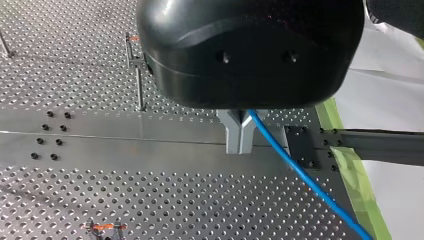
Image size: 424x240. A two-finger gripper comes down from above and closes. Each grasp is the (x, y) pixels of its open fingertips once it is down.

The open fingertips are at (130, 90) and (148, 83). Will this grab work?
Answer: Yes

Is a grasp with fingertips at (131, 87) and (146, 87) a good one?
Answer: Yes

